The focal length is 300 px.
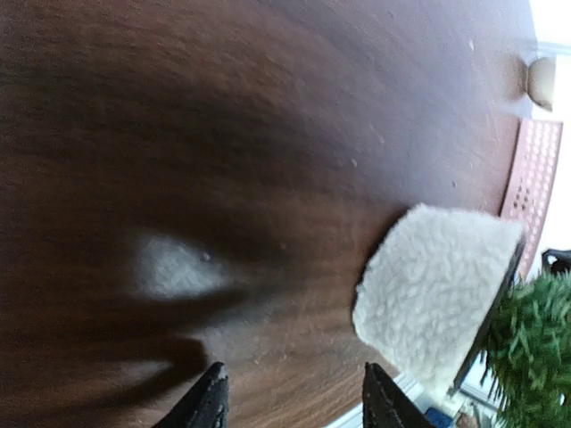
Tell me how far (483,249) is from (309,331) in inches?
3.42

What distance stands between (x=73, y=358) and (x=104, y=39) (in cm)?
8.2

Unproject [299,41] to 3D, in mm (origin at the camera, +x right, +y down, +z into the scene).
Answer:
(2, -57, 82)

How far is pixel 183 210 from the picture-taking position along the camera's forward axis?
7.6 centimetres

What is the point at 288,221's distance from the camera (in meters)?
0.103

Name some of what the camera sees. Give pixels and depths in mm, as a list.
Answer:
- pot (437, 285): 117 mm

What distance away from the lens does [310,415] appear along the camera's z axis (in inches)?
6.71

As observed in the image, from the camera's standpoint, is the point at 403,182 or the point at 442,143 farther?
the point at 442,143

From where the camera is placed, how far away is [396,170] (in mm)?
143

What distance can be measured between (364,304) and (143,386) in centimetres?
10.9

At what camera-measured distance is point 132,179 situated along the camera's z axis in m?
0.064

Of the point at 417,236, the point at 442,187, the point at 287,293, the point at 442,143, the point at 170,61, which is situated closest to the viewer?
the point at 170,61

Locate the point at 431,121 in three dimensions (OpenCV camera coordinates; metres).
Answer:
(0.081, -0.059, 0.157)

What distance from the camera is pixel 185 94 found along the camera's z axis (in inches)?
2.60

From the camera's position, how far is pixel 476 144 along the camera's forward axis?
233 mm

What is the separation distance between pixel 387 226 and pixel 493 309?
0.070m

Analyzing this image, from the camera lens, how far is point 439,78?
15.1cm

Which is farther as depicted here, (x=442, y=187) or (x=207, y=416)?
(x=442, y=187)
